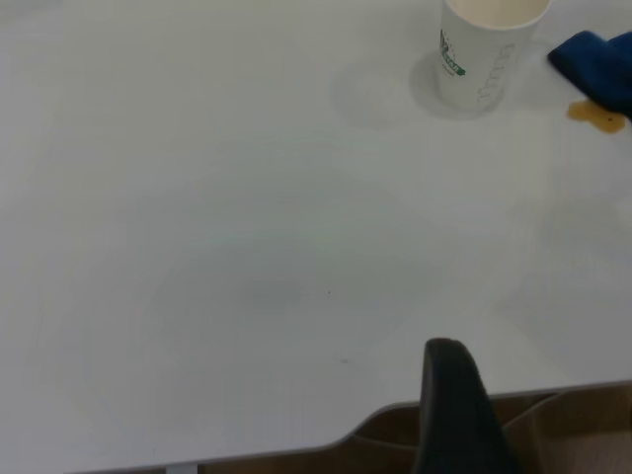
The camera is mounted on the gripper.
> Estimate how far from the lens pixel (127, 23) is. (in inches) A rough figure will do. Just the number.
25
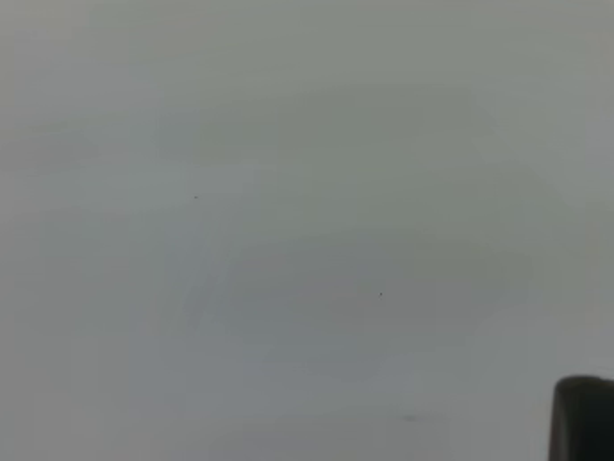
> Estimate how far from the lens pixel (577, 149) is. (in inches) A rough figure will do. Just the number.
21
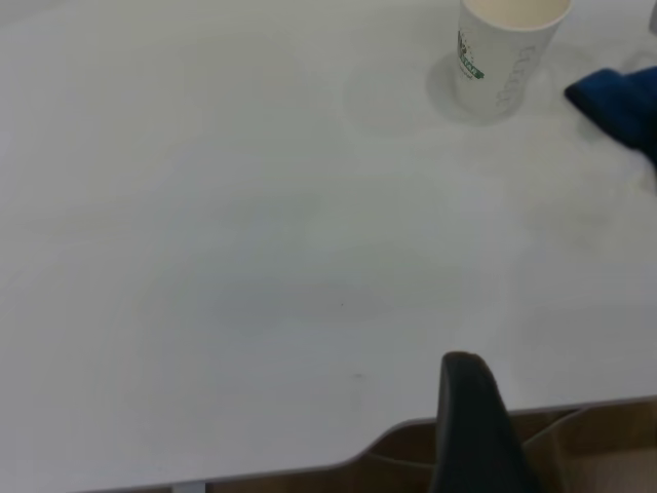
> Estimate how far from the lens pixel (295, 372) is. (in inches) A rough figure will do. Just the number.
19
